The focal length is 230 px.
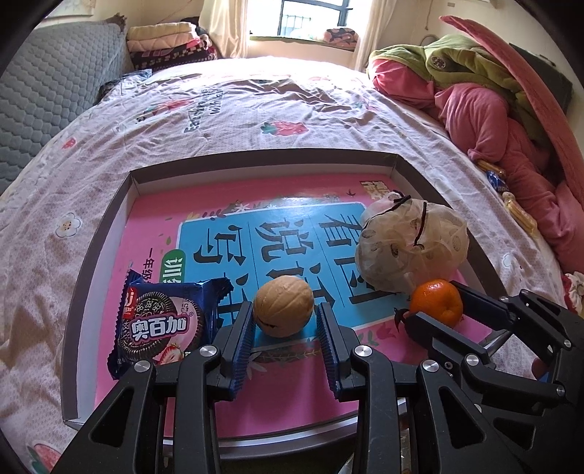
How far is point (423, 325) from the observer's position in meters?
0.103

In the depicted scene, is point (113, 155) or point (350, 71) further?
point (350, 71)

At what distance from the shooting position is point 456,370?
73 millimetres

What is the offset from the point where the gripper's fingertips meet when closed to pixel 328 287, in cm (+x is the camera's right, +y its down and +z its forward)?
(2.7, -1.0, 1.6)

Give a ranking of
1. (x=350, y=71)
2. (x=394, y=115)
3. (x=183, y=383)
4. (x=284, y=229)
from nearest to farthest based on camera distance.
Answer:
(x=183, y=383) < (x=284, y=229) < (x=394, y=115) < (x=350, y=71)

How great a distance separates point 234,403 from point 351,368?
0.068 metres

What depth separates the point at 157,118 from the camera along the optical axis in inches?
12.23

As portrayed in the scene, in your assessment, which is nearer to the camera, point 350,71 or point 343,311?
point 343,311

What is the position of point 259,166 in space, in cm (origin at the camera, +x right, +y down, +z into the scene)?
(-2.9, -8.5, 21.5)

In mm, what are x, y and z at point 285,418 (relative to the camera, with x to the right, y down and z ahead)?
(-2, 88, 95)

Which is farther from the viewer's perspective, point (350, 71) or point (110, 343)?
point (350, 71)

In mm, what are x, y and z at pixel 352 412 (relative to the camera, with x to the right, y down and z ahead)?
(35, 89, 97)

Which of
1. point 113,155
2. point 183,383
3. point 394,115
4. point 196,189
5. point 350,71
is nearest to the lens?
point 183,383

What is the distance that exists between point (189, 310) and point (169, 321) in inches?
0.52

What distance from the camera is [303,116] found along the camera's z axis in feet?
1.144

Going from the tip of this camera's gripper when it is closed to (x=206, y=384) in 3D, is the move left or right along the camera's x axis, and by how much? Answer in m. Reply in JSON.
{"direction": "left", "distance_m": 0.028}

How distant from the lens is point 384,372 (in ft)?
0.215

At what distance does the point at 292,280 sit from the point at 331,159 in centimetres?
16.3

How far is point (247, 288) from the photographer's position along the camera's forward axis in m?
0.142

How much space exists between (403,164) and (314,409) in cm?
25.5

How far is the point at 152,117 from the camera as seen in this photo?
315mm

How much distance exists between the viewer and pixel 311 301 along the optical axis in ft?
0.376

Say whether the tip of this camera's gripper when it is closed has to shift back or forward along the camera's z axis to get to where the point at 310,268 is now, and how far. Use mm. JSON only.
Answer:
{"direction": "forward", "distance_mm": 25}

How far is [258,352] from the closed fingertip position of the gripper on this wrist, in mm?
31

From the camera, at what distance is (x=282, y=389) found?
10.5 centimetres

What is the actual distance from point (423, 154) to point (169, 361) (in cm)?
43.3

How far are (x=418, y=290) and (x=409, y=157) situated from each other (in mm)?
271
